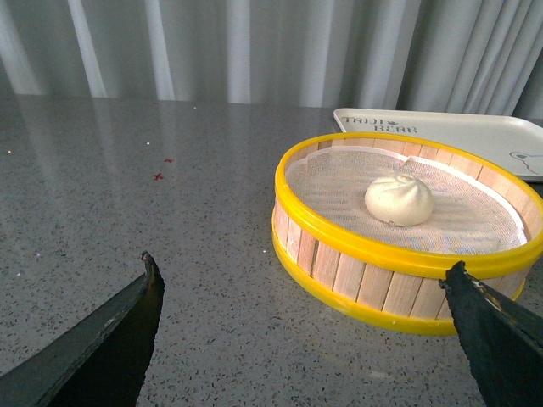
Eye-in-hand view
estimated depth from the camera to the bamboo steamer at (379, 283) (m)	0.222
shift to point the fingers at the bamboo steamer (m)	0.063 to the right, 0.084 down
